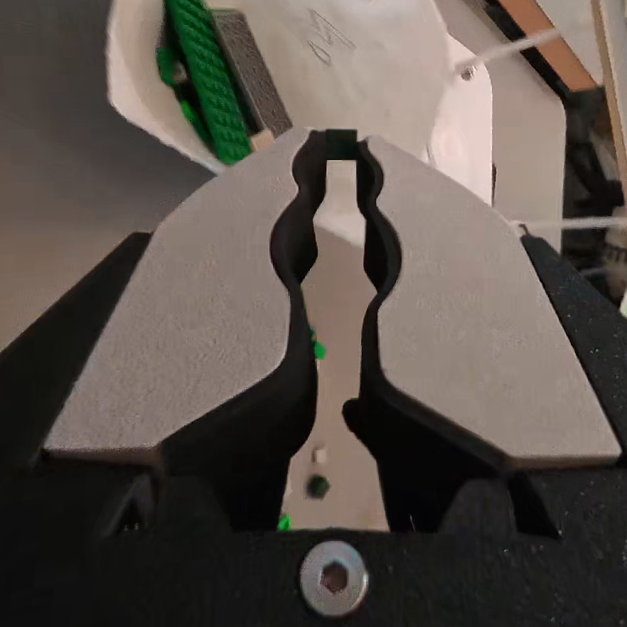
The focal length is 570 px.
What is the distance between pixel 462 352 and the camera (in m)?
0.08

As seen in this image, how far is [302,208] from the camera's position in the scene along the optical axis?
0.334 feet

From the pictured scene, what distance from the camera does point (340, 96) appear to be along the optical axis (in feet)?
0.71

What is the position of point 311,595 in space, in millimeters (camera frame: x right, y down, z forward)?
(0, 23, 56)

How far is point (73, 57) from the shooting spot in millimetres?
255

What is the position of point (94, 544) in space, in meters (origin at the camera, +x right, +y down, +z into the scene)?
(-0.021, 0.021, 0.062)

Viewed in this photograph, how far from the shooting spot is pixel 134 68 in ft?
0.60

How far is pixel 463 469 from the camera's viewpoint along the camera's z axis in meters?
0.07

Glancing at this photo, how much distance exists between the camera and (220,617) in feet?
0.18

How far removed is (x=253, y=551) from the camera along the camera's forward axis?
57 mm

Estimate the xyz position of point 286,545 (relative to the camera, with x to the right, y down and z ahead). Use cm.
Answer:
(-0.2, 2.0, 5.8)

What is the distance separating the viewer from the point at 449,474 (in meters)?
0.07
